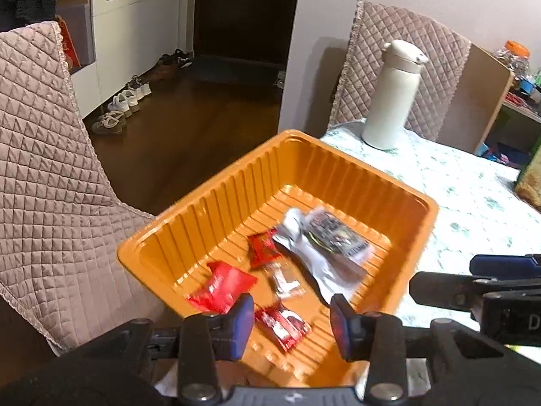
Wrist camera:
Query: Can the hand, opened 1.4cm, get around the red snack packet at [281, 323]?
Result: no
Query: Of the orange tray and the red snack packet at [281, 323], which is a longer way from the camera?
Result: the orange tray
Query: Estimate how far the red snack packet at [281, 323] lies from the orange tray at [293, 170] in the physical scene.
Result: 21.0cm
